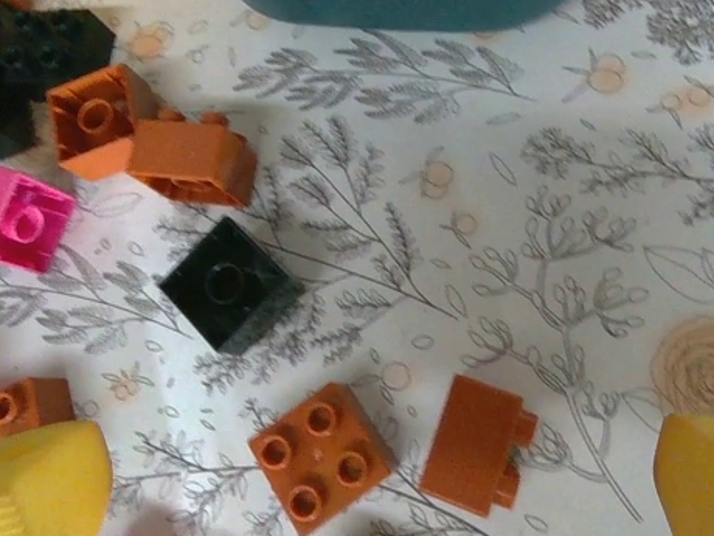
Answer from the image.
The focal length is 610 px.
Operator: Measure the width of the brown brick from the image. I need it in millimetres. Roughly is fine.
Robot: 34mm
